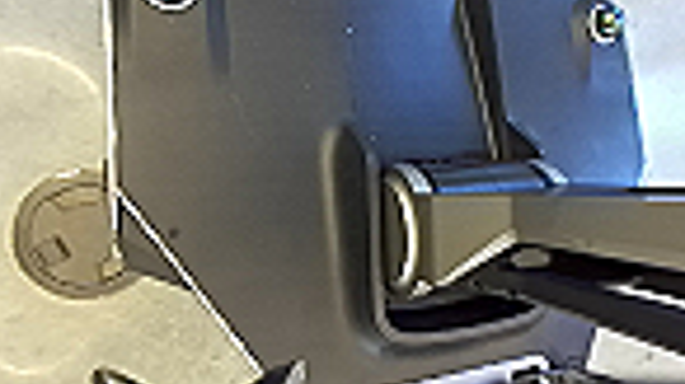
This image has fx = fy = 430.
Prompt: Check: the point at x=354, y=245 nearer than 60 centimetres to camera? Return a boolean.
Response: True

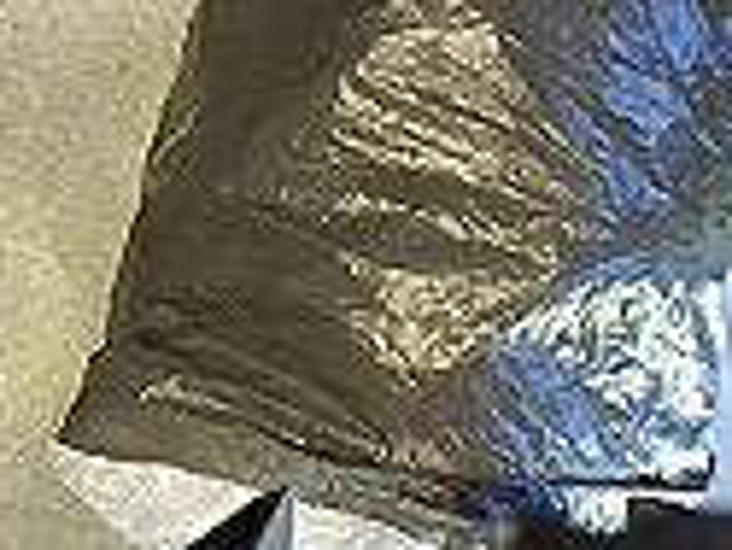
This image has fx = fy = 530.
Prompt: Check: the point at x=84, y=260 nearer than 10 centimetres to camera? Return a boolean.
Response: False

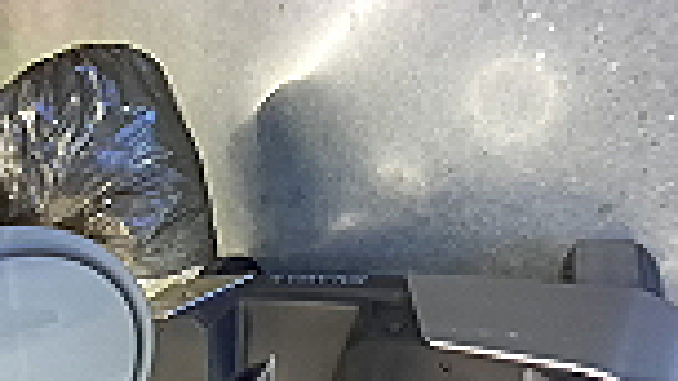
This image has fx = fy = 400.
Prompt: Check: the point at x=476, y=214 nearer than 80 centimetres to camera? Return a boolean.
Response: True

